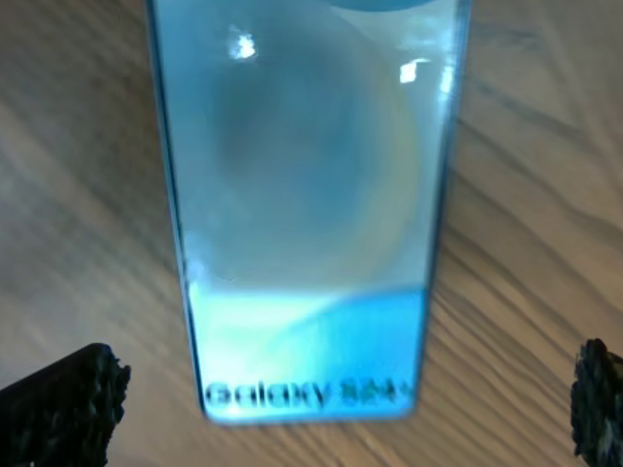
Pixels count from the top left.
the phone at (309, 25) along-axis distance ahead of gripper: 48 millimeters
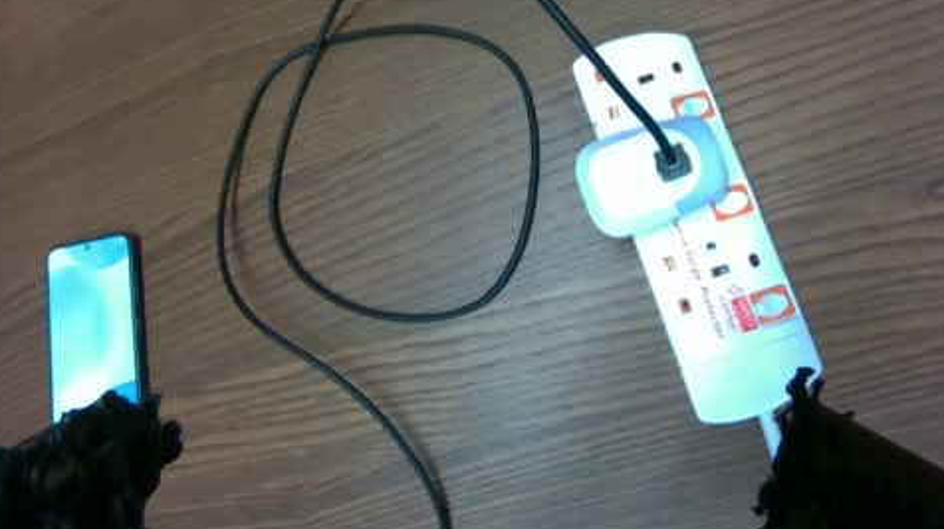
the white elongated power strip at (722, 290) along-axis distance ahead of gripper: 202 millimeters
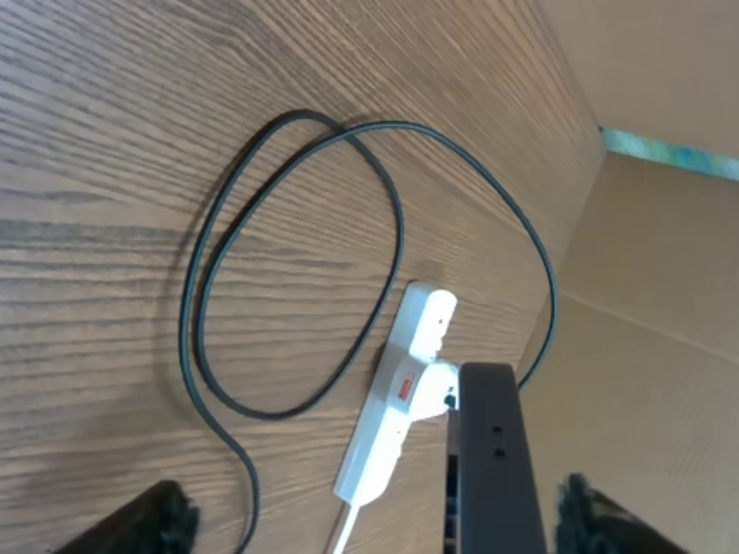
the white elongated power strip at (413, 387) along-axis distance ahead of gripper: 305 millimeters
